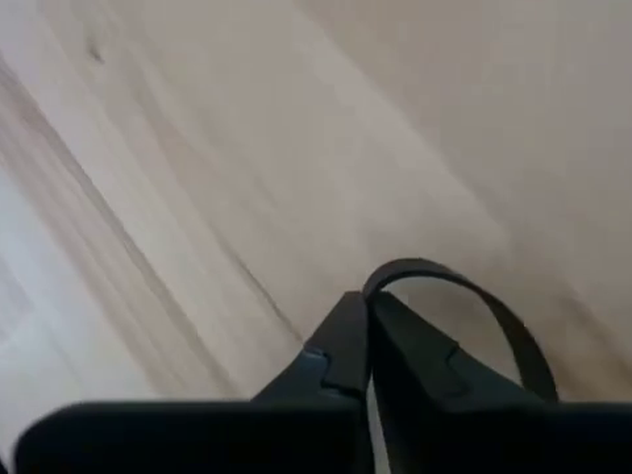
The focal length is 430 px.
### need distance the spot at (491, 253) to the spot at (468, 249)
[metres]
approx. 0.007 m

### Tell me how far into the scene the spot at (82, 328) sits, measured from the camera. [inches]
approx. 6.3 in

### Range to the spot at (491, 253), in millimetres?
approx. 119 mm

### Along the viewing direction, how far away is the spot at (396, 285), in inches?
approx. 5.0 in

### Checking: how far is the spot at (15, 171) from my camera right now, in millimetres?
approx. 170 mm

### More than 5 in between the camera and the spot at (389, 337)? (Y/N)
N

